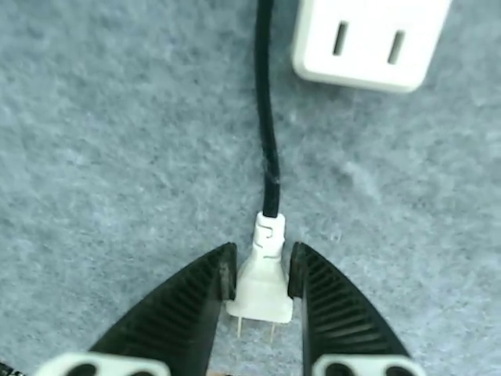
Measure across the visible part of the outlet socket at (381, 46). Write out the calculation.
True size: about 3.0 cm
Endpoints: (292, 46), (435, 46)
Size in the image = 435 - 292 = 143 px
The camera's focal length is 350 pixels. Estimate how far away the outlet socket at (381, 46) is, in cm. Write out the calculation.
Distance from the camera = focal length * true size / size in the image = 350 * 3.0 / 143 = 7.3 cm
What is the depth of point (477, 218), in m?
0.113
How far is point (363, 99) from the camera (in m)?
0.098
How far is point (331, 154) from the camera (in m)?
0.107
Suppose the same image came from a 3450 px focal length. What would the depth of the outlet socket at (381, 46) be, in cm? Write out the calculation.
Distance from the camera = focal length * true size / size in the image = 3450 * 3.0 / 143 = 72.4 cm
